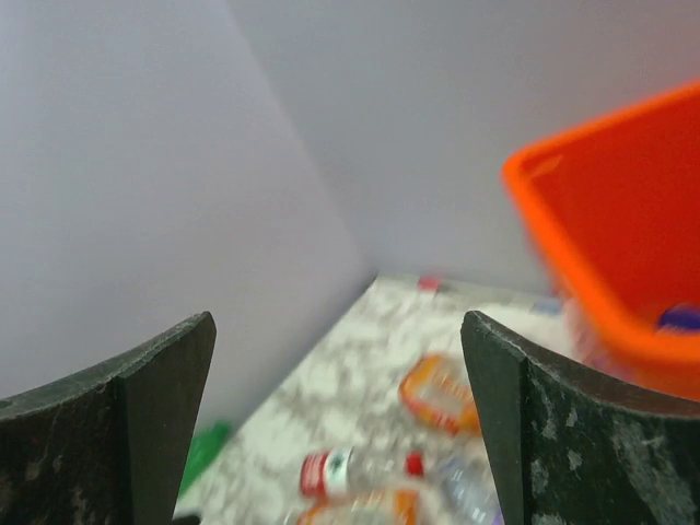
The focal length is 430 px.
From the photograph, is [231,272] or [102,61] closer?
[102,61]

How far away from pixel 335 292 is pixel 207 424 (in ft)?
1.297

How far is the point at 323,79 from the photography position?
2.547 feet

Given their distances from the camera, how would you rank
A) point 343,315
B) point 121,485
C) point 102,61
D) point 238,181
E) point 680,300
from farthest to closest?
point 343,315
point 238,181
point 102,61
point 680,300
point 121,485

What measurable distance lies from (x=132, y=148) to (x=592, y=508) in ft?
2.528

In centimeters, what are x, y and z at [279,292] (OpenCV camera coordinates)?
(-15.8, 5.8, 92.0)

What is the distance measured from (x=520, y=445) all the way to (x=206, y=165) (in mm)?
776

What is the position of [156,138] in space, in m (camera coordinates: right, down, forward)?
(-0.329, -0.213, 0.713)

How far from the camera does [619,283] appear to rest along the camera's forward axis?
49.1 centimetres

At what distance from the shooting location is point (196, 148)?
75.9cm

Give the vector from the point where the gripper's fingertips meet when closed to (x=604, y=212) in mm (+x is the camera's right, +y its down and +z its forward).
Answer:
(268, -75, 294)

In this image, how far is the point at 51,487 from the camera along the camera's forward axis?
2.76 inches

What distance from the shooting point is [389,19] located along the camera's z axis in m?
0.614

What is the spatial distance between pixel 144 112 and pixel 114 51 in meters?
0.093

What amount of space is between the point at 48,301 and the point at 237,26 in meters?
0.571

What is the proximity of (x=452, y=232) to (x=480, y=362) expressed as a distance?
731mm

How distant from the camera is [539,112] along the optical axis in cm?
57.2

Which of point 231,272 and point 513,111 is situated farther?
point 231,272

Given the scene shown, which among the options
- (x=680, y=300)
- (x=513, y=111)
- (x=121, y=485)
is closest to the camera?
(x=121, y=485)

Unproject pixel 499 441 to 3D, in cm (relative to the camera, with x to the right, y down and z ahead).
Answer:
(3.8, 4.6, 11.2)

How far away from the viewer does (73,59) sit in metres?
0.622

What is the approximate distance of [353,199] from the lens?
3.154 feet

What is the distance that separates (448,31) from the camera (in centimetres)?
56.9

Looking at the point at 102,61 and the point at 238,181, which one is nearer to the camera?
the point at 102,61

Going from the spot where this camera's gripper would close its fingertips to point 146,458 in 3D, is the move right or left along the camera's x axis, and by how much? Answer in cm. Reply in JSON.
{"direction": "left", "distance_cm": 4.3}

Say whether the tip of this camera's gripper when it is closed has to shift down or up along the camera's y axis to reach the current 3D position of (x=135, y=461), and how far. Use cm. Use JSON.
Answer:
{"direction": "down", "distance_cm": 2.5}

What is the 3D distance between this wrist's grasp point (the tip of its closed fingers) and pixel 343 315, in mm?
842
